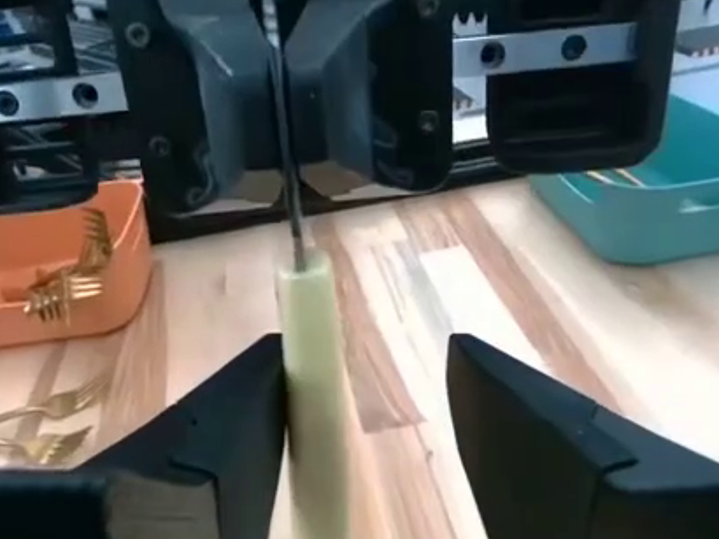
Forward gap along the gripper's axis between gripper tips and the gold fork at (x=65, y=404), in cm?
About 25.6 centimeters.
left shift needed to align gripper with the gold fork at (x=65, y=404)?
Yes.
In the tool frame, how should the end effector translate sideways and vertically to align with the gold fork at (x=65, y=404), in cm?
19.8 centimeters left / 19.0 centimeters down.
